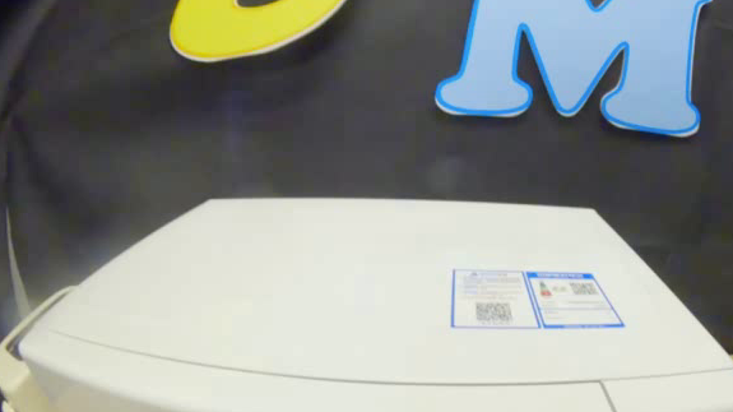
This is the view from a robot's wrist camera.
[request] Does the white microwave oven at <360, 342> lie farther from the camera than the point at <510, 14>?
[reply] nope
[request] Does the point at <555, 329> lie farther from the camera than the point at <578, 374>?
[reply] yep
[request] Does the point at <592, 347> lie farther from the camera than the point at <714, 218>?
[reply] nope
[request] Quick check: how far is the point at <440, 115> from the white microwave oven at <360, 342>? Use a full sentence.
[reply] The Euclidean distance from the point at <440, 115> to the white microwave oven at <360, 342> measures 390 millimeters.
[request] So how far away from us is the point at <728, 223> in this picture? Use a full sentence.
[reply] From the lens, the point at <728, 223> is about 405 millimeters away.
[request] From where this photo was taken, how far away is the point at <440, 115>? Tell me briefly.
[reply] The point at <440, 115> is at a depth of 505 millimeters.
